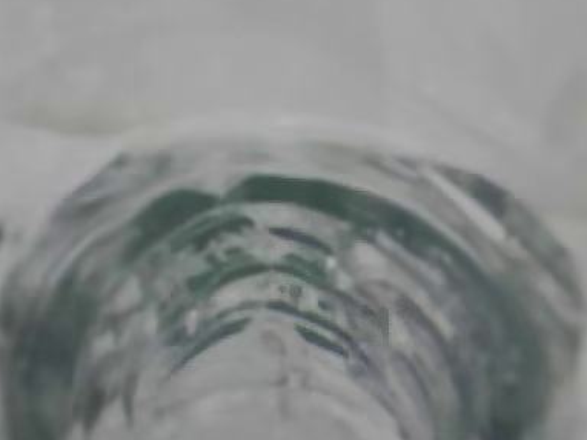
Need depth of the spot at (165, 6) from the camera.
39.5 centimeters
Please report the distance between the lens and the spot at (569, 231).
42.6 centimeters
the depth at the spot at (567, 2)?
38.2 centimeters
